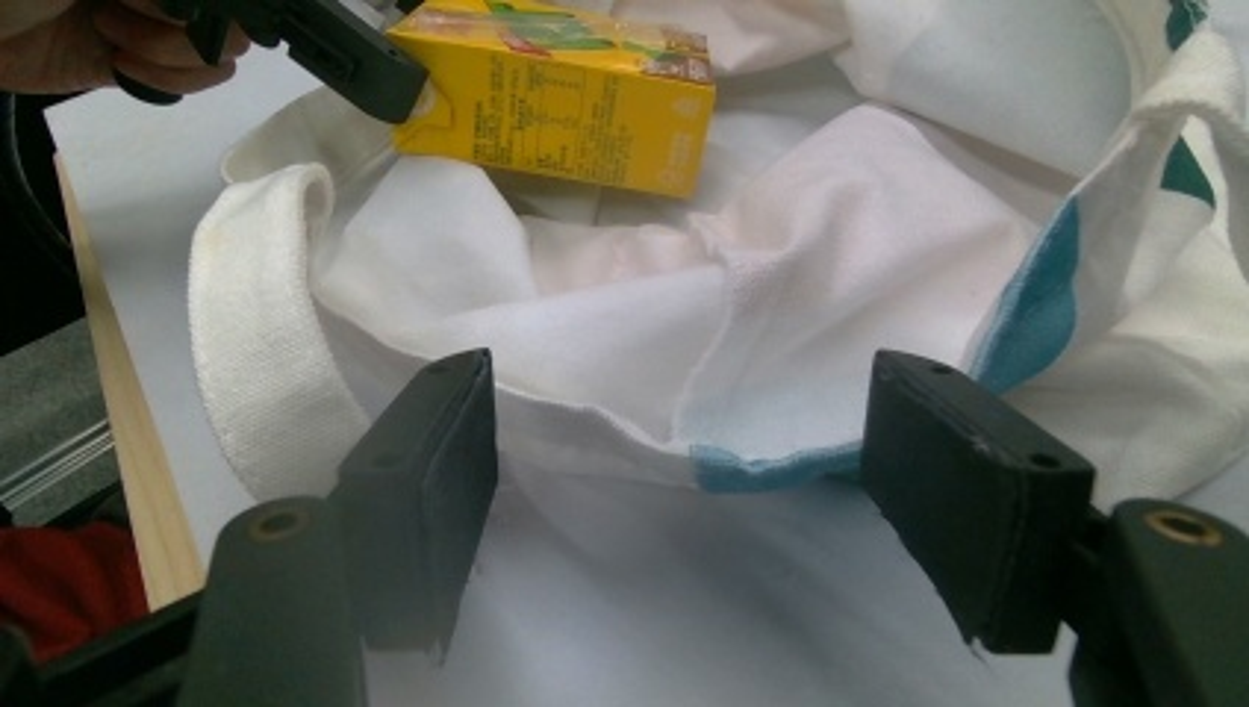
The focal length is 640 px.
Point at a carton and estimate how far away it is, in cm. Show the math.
Location: (570, 92)
Opposite edges: (425, 69), (710, 116)
Size in pixels = sqrt((710 - 425)^2 + (116 - 69)^2) = 289 px
True size ≈ 9.3 cm
Depth = focal length * true size / size in pixels = 640 * 9.3 / 289 = 20.6 cm
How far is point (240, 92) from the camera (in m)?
0.430
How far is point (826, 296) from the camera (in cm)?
15.9
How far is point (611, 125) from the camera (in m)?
0.212
